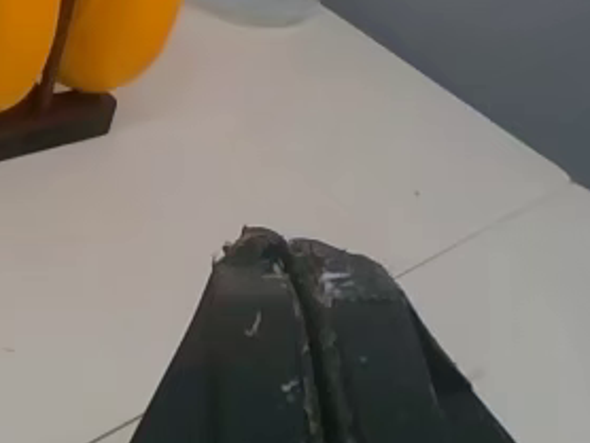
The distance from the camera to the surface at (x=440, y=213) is 56.5 centimeters.
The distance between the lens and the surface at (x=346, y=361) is 6.9 centimeters.
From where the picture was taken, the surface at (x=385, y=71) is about 72.9 centimeters away.
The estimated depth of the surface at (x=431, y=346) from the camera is 7.5 centimeters.
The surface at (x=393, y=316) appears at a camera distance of 7.7 centimeters.
